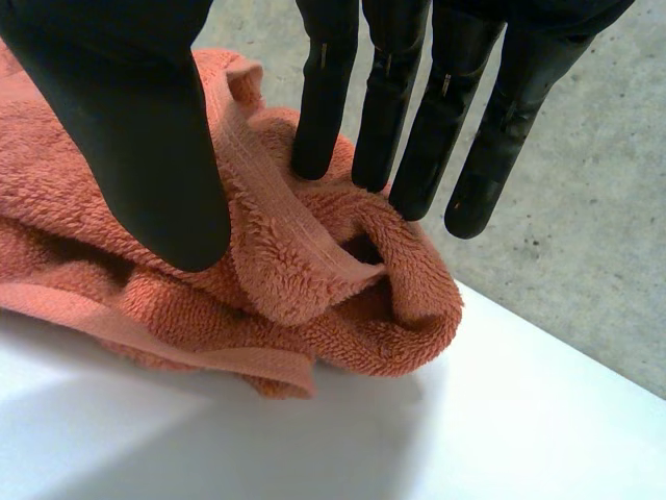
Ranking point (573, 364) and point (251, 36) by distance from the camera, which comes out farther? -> Point (251, 36)
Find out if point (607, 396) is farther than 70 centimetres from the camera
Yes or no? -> No
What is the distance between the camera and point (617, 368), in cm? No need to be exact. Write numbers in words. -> Forty-one centimetres
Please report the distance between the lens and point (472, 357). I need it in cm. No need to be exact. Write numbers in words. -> Twenty-nine centimetres
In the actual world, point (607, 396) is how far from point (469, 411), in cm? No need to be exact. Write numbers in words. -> Nineteen centimetres
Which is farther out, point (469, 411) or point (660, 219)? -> Point (660, 219)
